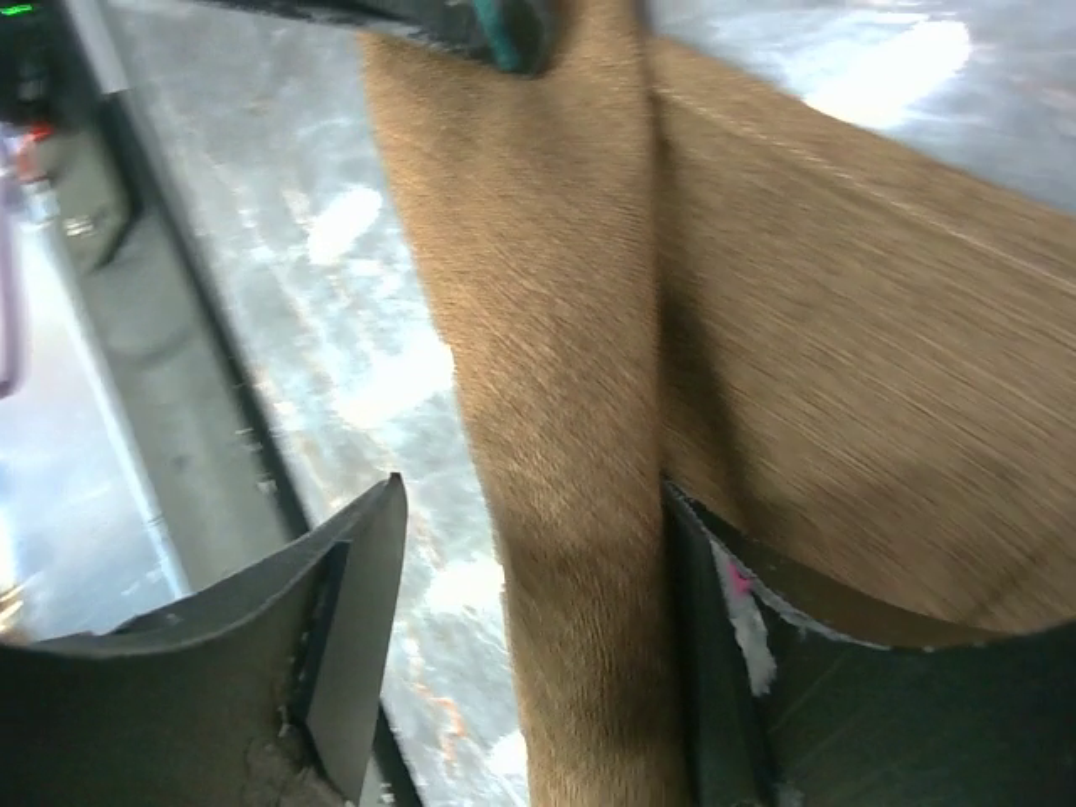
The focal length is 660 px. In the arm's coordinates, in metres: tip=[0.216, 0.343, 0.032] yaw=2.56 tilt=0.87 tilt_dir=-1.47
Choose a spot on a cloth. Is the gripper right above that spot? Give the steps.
Cloth: pixel (690, 276)
Spot straight below the gripper: (526, 497)
Error right in the image ≈ 0.027 m
Error up in the image ≈ 0.049 m
Image right, in the arm's axes = (cos(yaw), sin(yaw)) = (cos(2.56), sin(2.56)) = (-0.836, 0.549)
Image up, in the arm's axes = (-sin(yaw), cos(yaw)) = (-0.549, -0.836)
Move = error right × image right + error up × image up = 0.027 × (-0.836, 0.549) + 0.049 × (-0.549, -0.836) = (-0.049, -0.026) m
Target = tip + move = (0.216, 0.343) + (-0.049, -0.026) = (0.167, 0.317) m
Length of the move = √((-0.049)² + (-0.026)²) = 0.055 m
Lined up (within 0.02 m)? 0.055 ≥ 0.02, so no
